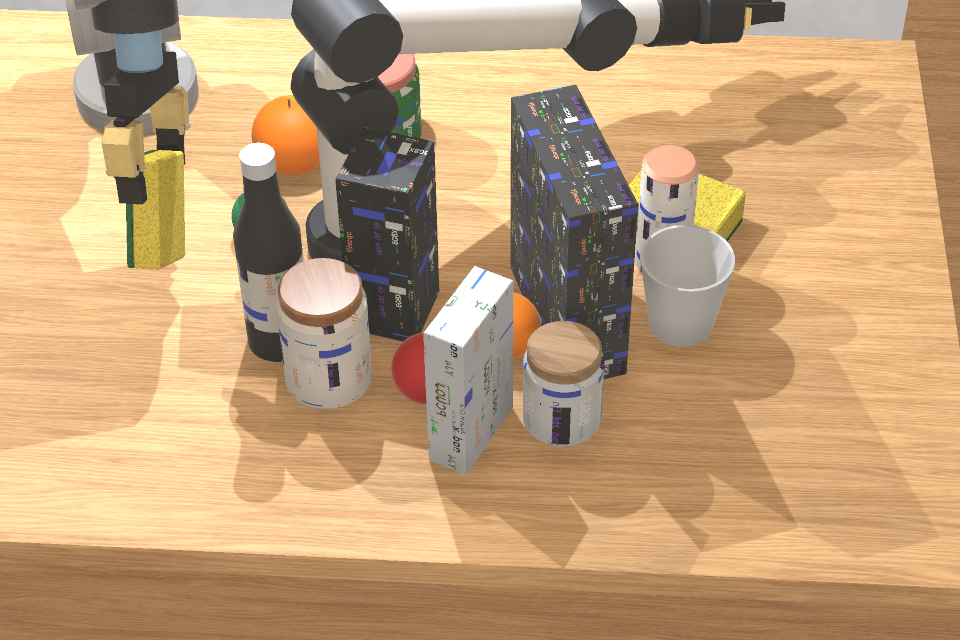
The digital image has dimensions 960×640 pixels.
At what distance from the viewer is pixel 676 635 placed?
2634mm

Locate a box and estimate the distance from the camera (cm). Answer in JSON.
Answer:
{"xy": [469, 369], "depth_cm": 159.4}

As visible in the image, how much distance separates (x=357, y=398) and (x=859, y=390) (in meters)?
0.459

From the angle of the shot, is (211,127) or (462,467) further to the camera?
(211,127)

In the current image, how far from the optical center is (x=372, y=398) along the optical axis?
1.746m

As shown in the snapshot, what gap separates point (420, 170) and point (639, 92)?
1.460 feet

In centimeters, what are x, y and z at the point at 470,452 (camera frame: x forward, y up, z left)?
(167.1, -11.6, 0.8)

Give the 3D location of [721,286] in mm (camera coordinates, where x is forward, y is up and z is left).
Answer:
(1727, 30, -219)

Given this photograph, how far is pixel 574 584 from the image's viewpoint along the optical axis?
1624 millimetres

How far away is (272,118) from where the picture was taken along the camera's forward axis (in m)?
1.907

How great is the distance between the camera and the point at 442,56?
82.19 inches

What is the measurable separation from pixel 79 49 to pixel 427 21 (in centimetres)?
41.4

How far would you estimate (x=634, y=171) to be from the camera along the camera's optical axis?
6.417ft

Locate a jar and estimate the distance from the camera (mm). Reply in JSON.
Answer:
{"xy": [324, 333], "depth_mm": 1659}

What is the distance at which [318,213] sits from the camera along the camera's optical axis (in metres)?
1.866

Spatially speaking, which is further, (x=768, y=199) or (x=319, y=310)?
(x=768, y=199)

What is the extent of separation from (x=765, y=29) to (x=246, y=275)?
84.5 cm

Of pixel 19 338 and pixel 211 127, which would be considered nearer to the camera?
pixel 19 338

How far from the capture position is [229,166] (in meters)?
1.967
